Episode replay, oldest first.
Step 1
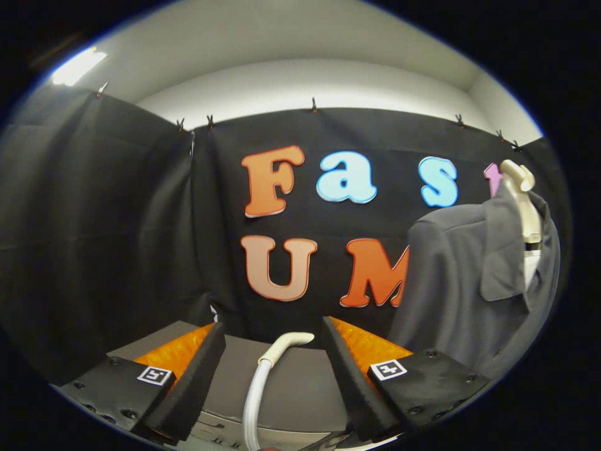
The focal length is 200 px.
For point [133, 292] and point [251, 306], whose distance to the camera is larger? Point [251, 306]
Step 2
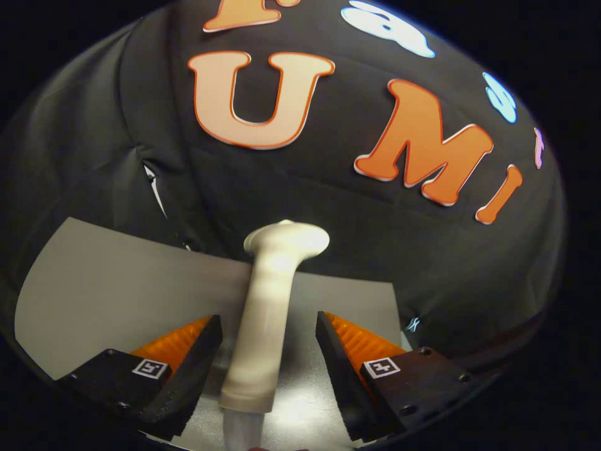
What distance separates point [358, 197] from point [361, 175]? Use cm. 8.1 cm
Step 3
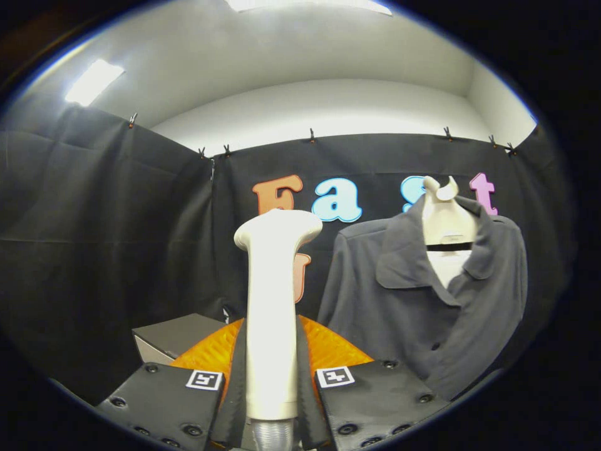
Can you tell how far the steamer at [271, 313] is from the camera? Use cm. 11.2 cm
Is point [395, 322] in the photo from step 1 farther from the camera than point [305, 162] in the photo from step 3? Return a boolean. False
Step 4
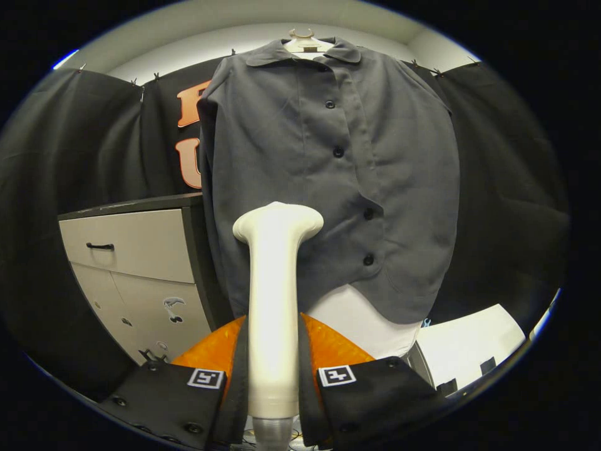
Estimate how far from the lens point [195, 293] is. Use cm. 32.4 cm
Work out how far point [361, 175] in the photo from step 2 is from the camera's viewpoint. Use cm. 51.9 cm
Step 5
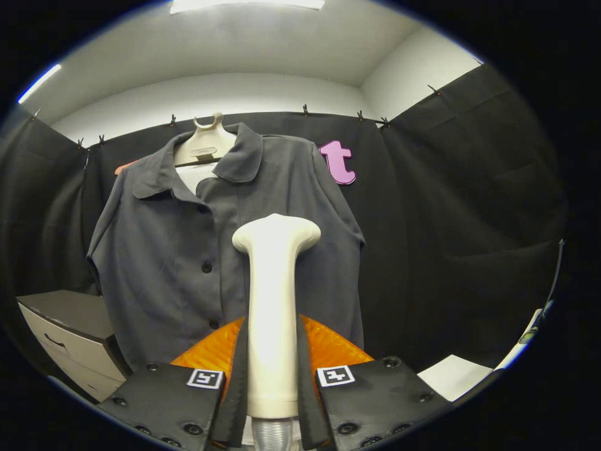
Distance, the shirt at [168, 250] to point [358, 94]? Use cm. 223.8 cm
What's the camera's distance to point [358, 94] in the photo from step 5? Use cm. 161.8 cm
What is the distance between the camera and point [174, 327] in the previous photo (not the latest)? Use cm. 36.1 cm
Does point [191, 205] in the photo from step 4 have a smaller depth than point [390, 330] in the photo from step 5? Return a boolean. True
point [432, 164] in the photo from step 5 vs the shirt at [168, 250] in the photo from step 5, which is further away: Point [432, 164] in the photo from step 5
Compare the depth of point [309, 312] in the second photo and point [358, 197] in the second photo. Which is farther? Point [358, 197] in the second photo
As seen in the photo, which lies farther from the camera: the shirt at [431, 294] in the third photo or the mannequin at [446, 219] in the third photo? The mannequin
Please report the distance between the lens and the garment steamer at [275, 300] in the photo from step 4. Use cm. 11.9 cm
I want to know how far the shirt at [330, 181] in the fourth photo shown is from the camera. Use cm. 28.1 cm
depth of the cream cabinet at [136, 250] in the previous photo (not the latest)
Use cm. 30.6 cm
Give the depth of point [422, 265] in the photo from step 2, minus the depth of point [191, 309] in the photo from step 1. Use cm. -12.4 cm
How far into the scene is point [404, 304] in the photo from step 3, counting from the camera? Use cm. 26.6 cm
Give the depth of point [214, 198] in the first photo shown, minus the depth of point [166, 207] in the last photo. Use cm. 69.0 cm
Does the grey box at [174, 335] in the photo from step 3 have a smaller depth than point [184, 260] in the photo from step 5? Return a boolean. False
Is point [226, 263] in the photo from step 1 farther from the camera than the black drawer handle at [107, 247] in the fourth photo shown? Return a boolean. True
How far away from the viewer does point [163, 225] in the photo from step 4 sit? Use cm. 28.9 cm
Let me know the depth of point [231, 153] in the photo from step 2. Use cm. 51.4 cm
